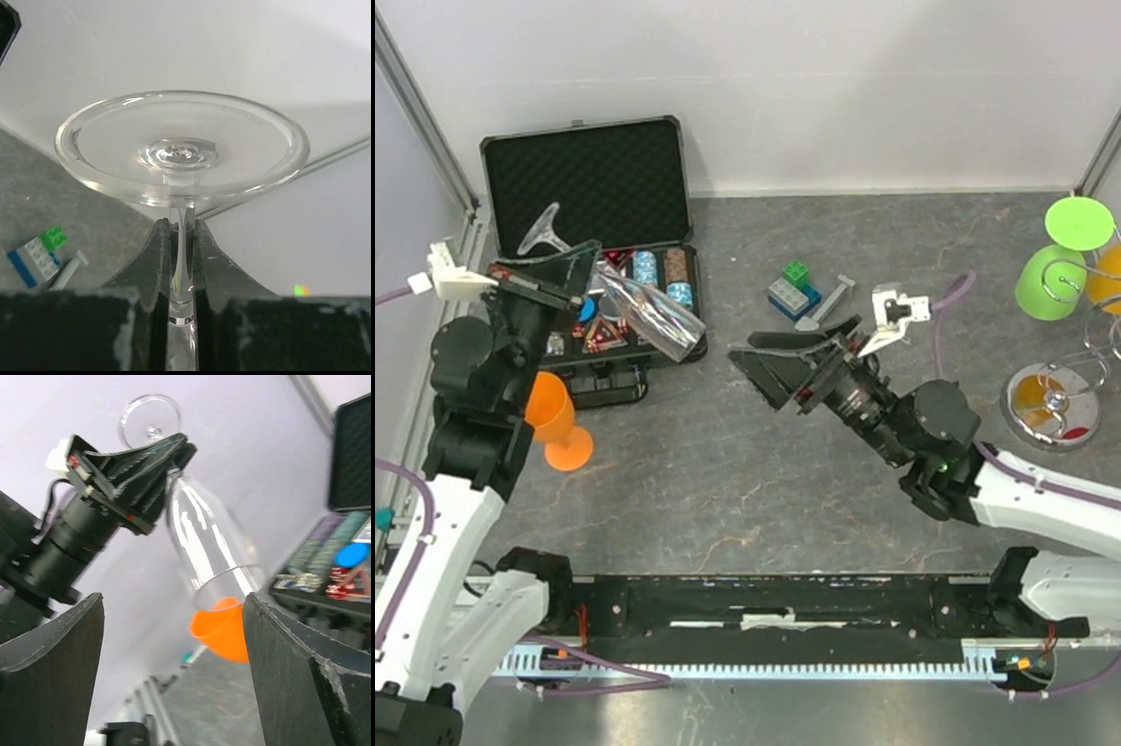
Question: Between the surface at column 326, row 449 and the surface at column 90, row 575, which is nearer the lens?
Answer: the surface at column 90, row 575

Question: Between the surface at column 270, row 512 and the surface at column 234, row 731, which is nearer the lens?
Answer: the surface at column 234, row 731

Question: Between the surface at column 37, row 586 and the surface at column 307, row 440, which is nearer the lens?
Answer: the surface at column 37, row 586

Question: Give the depth of the surface at column 83, row 492 relative to the camera.
Answer: Approximately 0.298 m.

Question: From the surface at column 270, row 512, how far is the surface at column 234, row 731?
Answer: approx 0.500 m

Question: Straight-line distance, the surface at column 83, row 492 to the surface at column 326, row 449?
Answer: I get 0.723 m.

